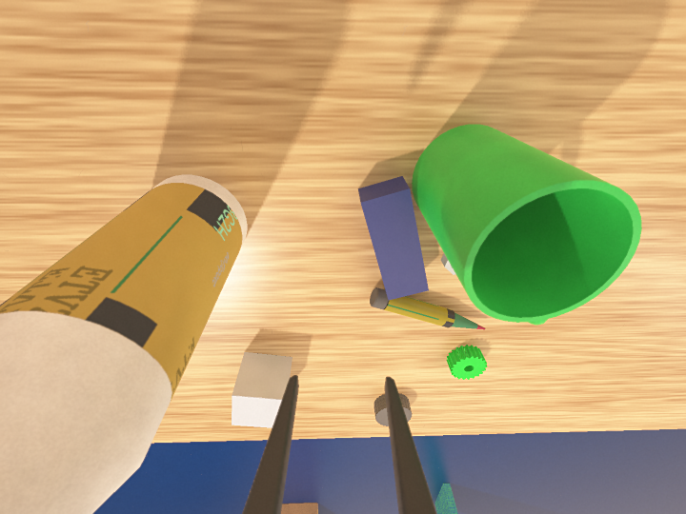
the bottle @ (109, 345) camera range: 0.099 m
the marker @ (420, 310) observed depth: 0.255 m
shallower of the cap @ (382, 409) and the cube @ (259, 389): the cube
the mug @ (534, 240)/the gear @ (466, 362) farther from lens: the gear
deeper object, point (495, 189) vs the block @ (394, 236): the block @ (394, 236)
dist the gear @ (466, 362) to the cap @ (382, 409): 0.102 m
